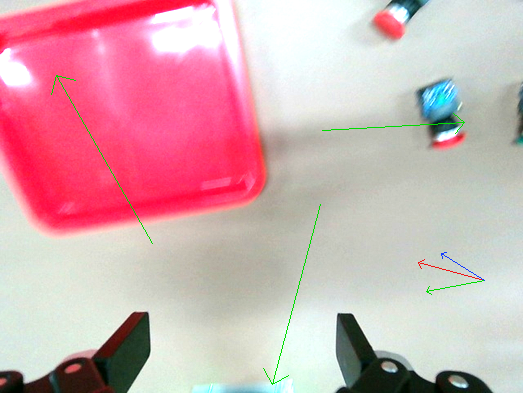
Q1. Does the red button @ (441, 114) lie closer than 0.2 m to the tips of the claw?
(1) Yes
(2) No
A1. 2

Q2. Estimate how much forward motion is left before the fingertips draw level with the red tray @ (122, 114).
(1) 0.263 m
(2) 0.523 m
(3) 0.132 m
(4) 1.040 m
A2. 1

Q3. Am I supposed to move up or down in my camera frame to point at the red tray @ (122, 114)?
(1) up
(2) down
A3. 1

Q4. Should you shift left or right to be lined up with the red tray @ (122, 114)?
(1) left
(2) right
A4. 1

